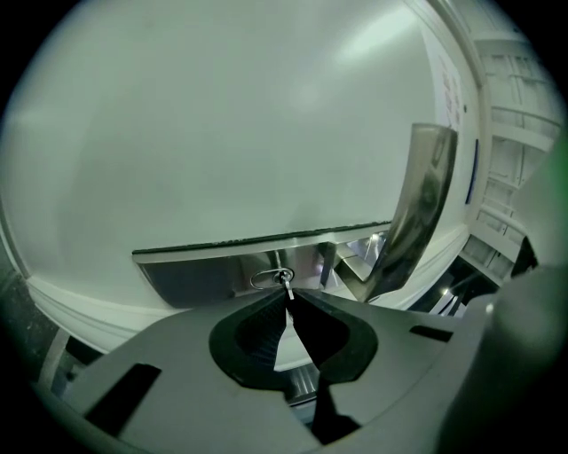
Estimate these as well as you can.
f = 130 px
Q1. What's the depth to the steel lock plate seen at <204, 277>? Reply in plain English.
A1. The camera is 0.100m from the steel lock plate seen at <204, 277>.

Q2. Which is further off, the surface at <209, 282> or the surface at <207, 160>? Reply in plain English.
A2. The surface at <209, 282> is further.

Q3. Range to the surface at <303, 248>? Reply in plain English.
A3. I'd say 0.121m.

Q4. How far does the surface at <327, 138> sit from the steel lock plate seen at <204, 277>? Reply in plain English.
A4. That's roughly 0.151m.

